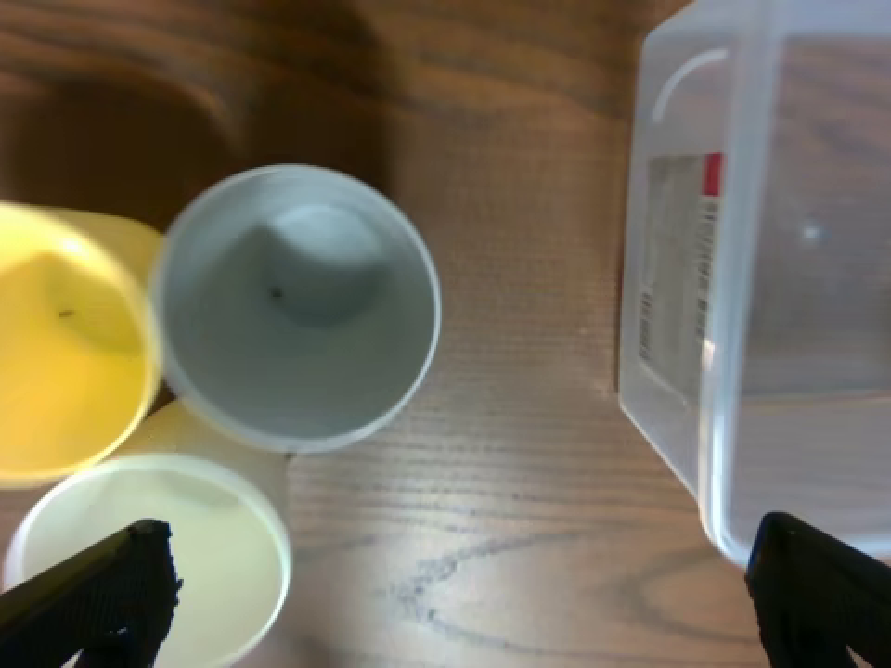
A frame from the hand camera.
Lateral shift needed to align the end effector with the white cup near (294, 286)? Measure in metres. Best guess: 0.062 m to the left.
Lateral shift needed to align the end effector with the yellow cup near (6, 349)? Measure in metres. Best guess: 0.147 m to the left.
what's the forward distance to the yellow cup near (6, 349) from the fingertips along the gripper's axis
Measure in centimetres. About 10.4 cm along the axis.
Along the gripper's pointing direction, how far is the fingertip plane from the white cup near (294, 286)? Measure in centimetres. Roughly 15.5 cm ahead of the tips.
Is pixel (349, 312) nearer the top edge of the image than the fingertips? Yes.
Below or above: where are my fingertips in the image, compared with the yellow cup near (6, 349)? In the image, the fingertips are below the yellow cup near (6, 349).
